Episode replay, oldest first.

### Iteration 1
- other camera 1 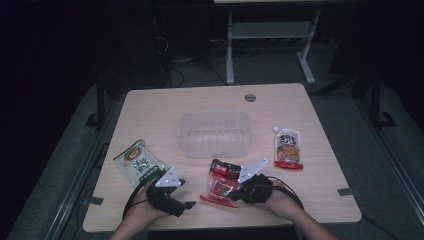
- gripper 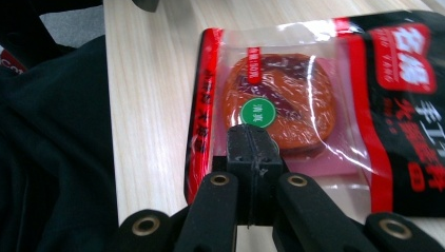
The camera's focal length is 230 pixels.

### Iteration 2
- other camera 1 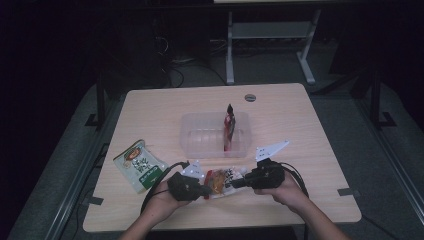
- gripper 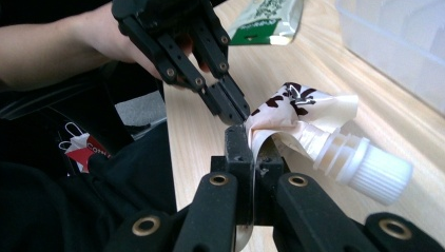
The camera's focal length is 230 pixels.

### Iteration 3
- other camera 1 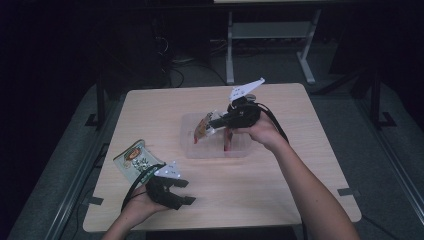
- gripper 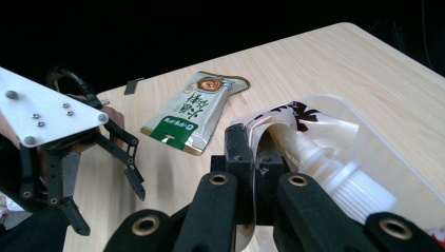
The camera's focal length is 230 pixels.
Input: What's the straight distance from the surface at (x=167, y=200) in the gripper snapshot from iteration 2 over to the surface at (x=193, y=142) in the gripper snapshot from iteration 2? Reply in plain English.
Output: Straight-line distance, the surface at (x=167, y=200) in the gripper snapshot from iteration 2 to the surface at (x=193, y=142) in the gripper snapshot from iteration 2: 8.1 centimeters.
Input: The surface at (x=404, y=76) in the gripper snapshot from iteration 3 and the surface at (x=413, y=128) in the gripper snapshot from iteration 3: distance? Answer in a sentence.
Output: The surface at (x=404, y=76) in the gripper snapshot from iteration 3 and the surface at (x=413, y=128) in the gripper snapshot from iteration 3 sit about 12.0 centimeters from each other.
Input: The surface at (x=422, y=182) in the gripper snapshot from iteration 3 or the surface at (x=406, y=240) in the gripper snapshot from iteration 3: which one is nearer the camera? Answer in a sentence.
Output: Of the surface at (x=422, y=182) in the gripper snapshot from iteration 3 and the surface at (x=406, y=240) in the gripper snapshot from iteration 3, the camera is closer to the surface at (x=406, y=240) in the gripper snapshot from iteration 3.
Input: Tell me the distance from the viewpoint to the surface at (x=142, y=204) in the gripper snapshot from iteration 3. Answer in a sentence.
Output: The picture puts the surface at (x=142, y=204) in the gripper snapshot from iteration 3 at a depth of 30.3 centimeters.
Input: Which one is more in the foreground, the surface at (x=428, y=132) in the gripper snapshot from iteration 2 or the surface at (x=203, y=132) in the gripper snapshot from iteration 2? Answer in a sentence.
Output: Depth-wise, of the surface at (x=428, y=132) in the gripper snapshot from iteration 2 and the surface at (x=203, y=132) in the gripper snapshot from iteration 2, the nearer is the surface at (x=428, y=132) in the gripper snapshot from iteration 2.
